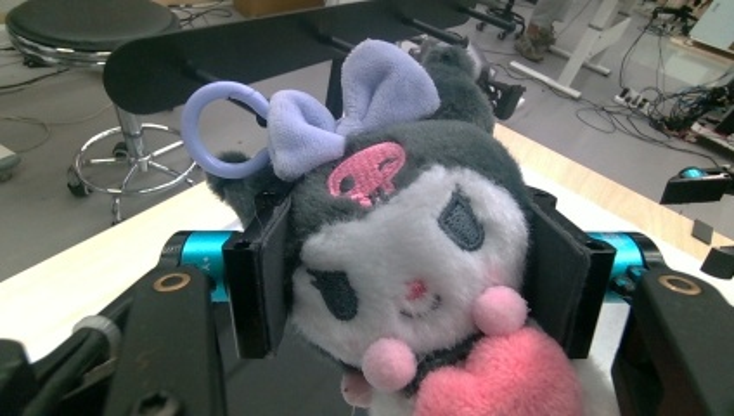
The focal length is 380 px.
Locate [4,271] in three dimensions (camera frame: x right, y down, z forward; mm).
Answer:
(-873, 152, 899)

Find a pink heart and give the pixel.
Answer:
[502, 380]

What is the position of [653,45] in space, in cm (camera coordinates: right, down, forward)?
(255.6, -144.7, 332.7)

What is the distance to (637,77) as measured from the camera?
300.4 cm

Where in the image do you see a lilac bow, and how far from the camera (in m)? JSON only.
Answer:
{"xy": [364, 108], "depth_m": 0.110}

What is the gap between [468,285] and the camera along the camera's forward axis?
0.268ft

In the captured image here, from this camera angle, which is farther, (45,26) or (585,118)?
(585,118)

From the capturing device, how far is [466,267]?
0.268 feet

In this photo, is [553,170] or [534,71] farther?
[534,71]

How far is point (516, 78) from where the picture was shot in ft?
8.59

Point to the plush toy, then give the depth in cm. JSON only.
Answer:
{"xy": [407, 260], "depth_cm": 8.2}

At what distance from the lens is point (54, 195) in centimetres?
107.1

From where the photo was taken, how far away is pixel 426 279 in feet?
0.27

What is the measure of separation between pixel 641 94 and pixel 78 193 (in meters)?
3.39

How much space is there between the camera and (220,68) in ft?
0.49

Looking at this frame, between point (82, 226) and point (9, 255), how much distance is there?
158mm

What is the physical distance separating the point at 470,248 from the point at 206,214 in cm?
30.6

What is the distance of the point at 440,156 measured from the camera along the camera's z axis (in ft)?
0.29

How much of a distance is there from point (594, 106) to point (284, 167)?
9.821 ft

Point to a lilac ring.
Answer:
(217, 130)

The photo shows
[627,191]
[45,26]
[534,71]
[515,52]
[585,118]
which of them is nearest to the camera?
[627,191]
